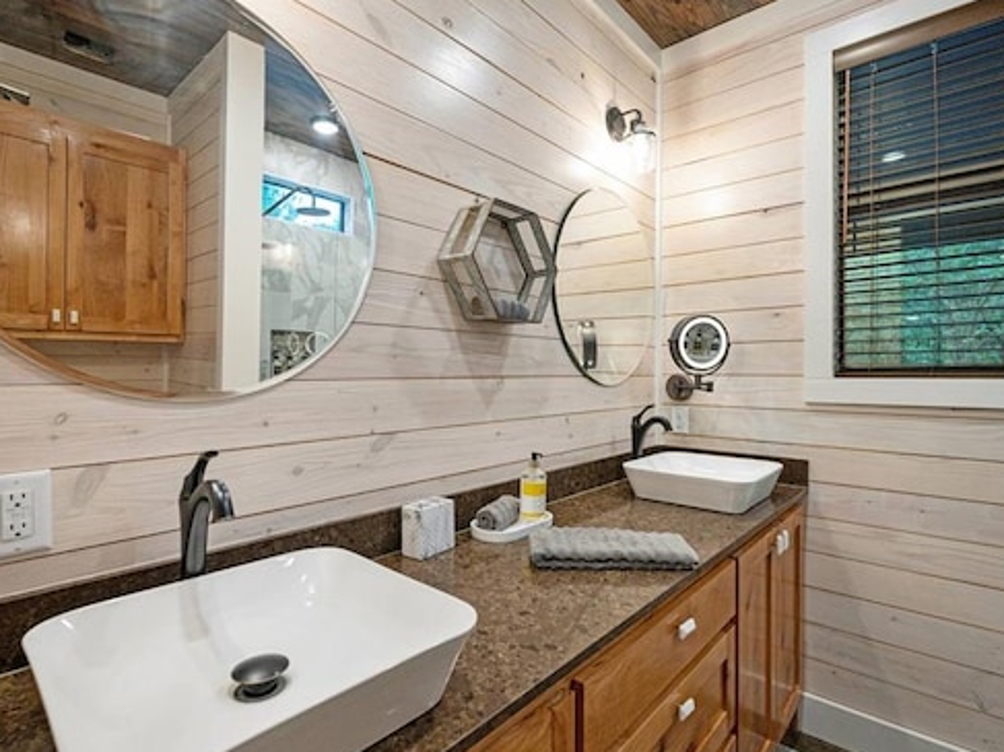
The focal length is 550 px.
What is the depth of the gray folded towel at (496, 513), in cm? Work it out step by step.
Opposite edges: (473, 524), (518, 498)
Real size: about 12.7 cm
Size in the image = sqrt((518 - 473)^2 + (524 - 498)^2) = 52 px
Distance = focal length * real size / size in the image = 550 * 12.7 / 52 = 134.3 cm
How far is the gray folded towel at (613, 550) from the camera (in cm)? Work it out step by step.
Opposite edges: (528, 548), (694, 548)
Real size: about 35.1 cm
Size in the image = 694 - 528 = 166 px
Distance = focal length * real size / size in the image = 550 * 35.1 / 166 = 116.3 cm
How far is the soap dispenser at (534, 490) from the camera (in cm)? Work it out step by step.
Opposite edges: (533, 451), (533, 521)
Real size: about 18.0 cm
Size in the image = 521 - 451 = 70 px
Distance = focal length * real size / size in the image = 550 * 18.0 / 70 = 141.4 cm
